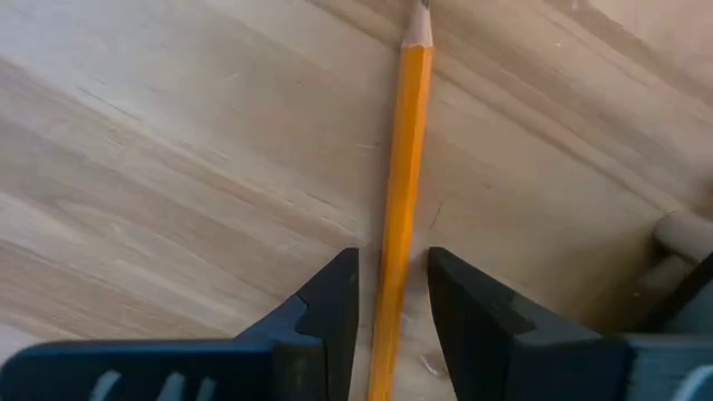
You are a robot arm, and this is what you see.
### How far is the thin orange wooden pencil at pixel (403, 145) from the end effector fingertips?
Approx. 0.037 meters

